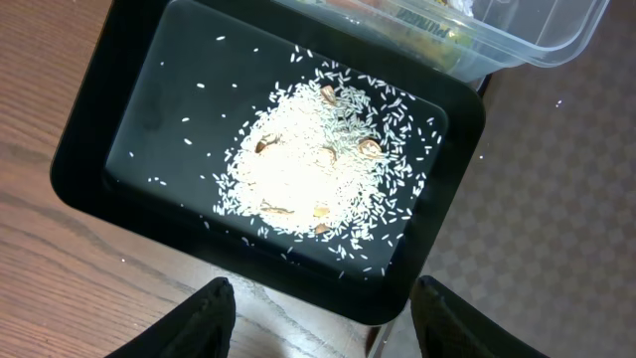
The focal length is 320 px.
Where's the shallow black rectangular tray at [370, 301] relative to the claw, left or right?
Right, I think.
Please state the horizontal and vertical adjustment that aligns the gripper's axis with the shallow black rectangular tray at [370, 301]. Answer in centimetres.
Go 4.1 cm to the right and 13.0 cm down.
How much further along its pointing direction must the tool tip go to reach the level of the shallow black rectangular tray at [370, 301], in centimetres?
About 11.9 cm along the axis.
